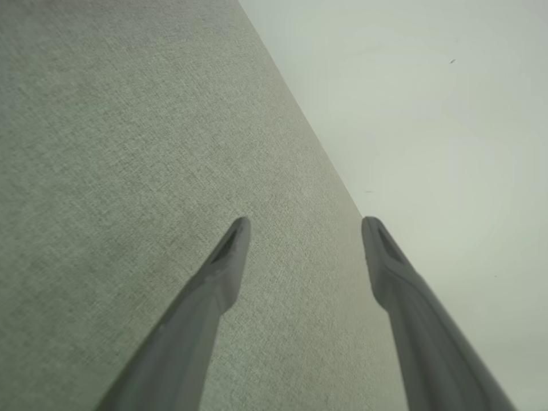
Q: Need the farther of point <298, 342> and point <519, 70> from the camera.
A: point <519, 70>
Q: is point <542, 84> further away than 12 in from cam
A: yes
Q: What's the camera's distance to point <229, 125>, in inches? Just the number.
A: 9.4
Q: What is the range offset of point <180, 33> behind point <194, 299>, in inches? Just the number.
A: 6.4
